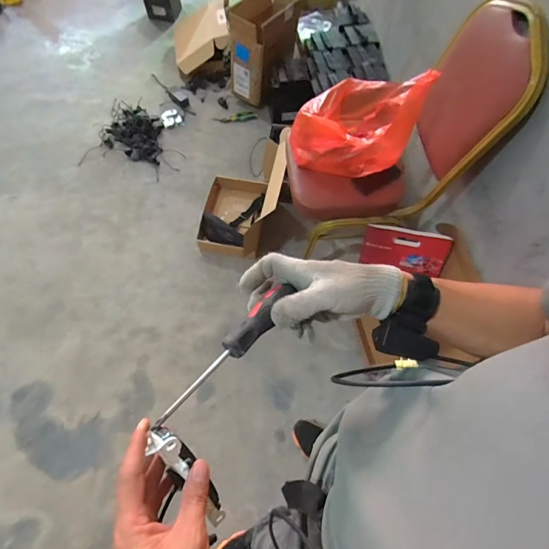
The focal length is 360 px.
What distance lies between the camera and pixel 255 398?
54.36 inches

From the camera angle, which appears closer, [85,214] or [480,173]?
[480,173]

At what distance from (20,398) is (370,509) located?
1.465 meters

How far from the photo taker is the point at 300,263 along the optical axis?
404mm

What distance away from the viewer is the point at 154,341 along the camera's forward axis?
1409mm

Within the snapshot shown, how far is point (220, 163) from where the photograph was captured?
179.7 centimetres

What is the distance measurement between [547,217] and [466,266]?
360 millimetres

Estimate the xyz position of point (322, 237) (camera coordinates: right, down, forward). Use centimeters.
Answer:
(17.4, -13.5, 128.9)

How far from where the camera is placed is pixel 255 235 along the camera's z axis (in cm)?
152.0

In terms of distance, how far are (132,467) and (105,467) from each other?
1.168 metres

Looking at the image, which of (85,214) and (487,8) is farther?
(85,214)

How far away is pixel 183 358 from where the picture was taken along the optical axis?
1.406 meters

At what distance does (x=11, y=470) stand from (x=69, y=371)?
0.359 meters

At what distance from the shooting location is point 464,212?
3.729 feet

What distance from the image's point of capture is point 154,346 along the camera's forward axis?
1403 mm

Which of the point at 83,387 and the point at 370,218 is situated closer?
the point at 370,218

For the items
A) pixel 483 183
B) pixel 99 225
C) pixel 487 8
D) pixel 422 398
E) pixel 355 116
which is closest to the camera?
pixel 422 398

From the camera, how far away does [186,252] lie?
5.304ft

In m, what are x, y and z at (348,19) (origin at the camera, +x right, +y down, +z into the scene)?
(0.436, -1.510, 2.113)

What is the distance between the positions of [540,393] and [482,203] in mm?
1032

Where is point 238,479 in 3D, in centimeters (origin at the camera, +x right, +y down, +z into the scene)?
(-12.2, 69.0, 120.4)

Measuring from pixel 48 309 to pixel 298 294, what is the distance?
1.469 m

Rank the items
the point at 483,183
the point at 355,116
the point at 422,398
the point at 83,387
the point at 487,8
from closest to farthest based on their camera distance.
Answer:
1. the point at 422,398
2. the point at 487,8
3. the point at 483,183
4. the point at 355,116
5. the point at 83,387
